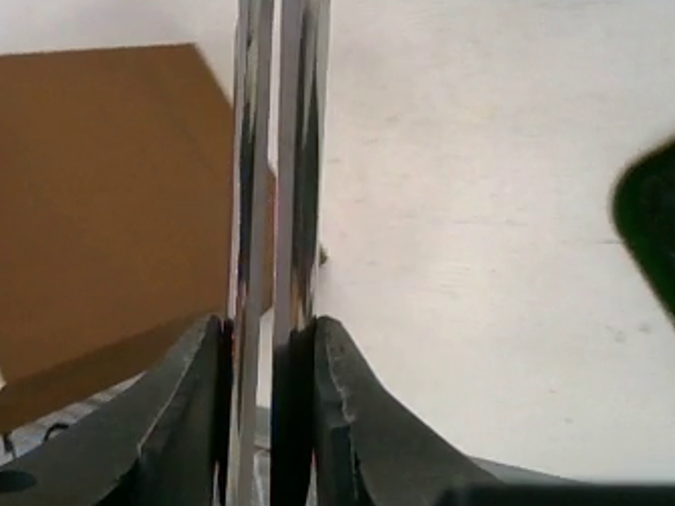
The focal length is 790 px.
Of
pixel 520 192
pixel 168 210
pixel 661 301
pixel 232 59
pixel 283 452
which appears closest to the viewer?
pixel 283 452

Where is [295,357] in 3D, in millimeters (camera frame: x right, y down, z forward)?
(-7, 16, 121)

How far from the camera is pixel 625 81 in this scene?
1.420 feet

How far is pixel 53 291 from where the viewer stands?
0.439 metres

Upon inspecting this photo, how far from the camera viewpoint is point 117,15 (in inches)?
27.01

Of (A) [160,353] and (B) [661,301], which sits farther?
(A) [160,353]

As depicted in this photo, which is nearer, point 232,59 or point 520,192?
point 520,192

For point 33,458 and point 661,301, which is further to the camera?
point 661,301

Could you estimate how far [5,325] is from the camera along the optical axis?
16.13 inches

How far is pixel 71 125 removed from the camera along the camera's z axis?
509mm

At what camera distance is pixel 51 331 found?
1.400ft

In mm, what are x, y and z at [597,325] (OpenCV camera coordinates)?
(154, 43, 477)

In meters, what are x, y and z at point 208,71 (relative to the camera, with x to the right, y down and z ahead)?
(-0.104, -0.145, 0.627)

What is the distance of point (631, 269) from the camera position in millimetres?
456

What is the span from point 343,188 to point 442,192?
0.082 m

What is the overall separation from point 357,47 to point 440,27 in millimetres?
66

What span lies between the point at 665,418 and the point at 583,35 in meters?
0.224

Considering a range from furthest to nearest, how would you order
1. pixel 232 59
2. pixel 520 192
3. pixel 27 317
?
pixel 232 59 → pixel 520 192 → pixel 27 317

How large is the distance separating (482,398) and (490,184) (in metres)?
0.147

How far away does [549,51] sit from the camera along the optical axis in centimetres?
45.5

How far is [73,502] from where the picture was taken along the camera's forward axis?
2.51 inches

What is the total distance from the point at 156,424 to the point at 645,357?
1.391 feet

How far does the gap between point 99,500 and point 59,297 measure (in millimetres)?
401
